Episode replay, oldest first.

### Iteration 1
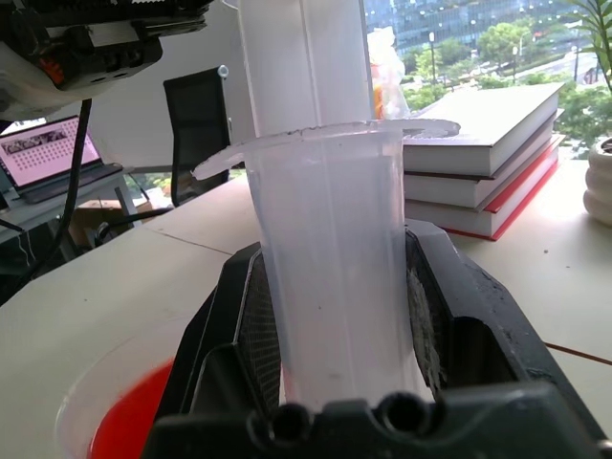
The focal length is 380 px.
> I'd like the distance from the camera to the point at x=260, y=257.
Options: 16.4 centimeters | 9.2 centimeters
9.2 centimeters

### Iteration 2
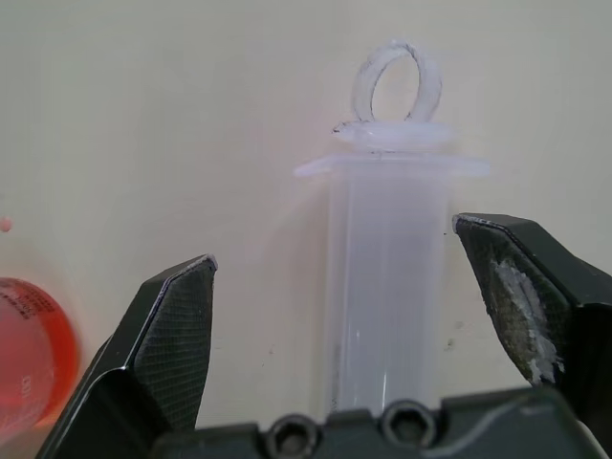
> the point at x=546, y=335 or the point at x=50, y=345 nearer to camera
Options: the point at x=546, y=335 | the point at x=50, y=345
the point at x=546, y=335
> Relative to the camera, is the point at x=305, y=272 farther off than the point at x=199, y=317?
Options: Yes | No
Yes
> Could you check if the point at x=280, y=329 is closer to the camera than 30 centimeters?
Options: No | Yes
Yes
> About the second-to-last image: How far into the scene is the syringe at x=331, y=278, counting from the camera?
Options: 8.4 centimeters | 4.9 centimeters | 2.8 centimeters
8.4 centimeters
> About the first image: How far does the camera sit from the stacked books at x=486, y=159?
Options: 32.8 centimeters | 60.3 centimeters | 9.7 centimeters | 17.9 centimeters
32.8 centimeters
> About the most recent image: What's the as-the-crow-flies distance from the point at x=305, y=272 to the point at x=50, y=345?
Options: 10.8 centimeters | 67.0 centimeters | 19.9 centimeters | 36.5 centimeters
10.8 centimeters
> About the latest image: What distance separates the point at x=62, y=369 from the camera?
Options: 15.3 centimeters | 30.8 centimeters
15.3 centimeters
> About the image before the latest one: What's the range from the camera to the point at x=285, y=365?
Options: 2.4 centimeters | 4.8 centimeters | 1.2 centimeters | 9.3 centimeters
9.3 centimeters
